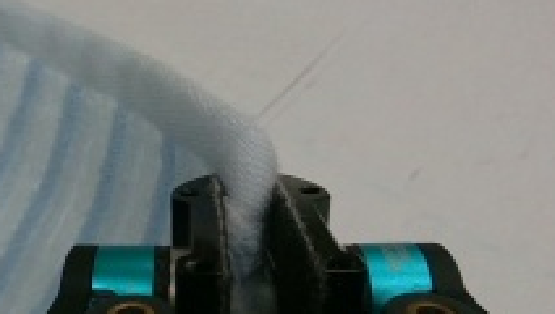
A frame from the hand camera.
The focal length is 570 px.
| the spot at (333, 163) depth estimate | 0.21 meters |
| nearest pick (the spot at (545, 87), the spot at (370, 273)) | the spot at (370, 273) |
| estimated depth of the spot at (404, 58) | 0.25 meters |
